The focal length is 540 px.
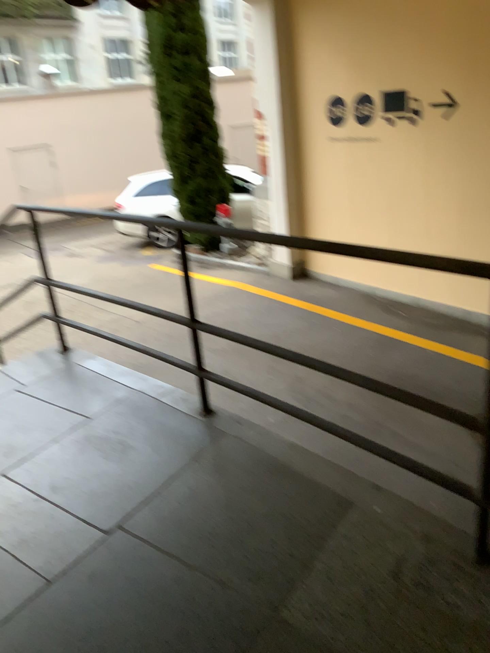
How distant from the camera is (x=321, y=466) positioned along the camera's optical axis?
2199mm

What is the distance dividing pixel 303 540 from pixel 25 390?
188 centimetres

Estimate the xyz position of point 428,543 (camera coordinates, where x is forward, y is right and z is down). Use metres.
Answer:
(1.74, 0.60, 0.72)

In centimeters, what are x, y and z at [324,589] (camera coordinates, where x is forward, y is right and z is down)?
(162, 24, 81)

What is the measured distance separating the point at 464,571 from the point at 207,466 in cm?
103

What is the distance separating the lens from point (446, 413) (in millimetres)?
1498

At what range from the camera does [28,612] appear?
1646 mm

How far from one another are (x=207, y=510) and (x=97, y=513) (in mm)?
418

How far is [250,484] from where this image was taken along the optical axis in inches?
82.8

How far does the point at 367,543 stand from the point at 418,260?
37.2 inches

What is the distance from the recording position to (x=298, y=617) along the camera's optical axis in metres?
1.54

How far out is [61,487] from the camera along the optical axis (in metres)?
2.19

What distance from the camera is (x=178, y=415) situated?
260cm

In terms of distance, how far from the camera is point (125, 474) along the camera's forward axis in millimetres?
2227

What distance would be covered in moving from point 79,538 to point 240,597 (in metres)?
0.65

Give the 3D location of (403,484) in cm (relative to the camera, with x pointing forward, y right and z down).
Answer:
(314, 93, 96)

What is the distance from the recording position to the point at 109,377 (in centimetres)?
306
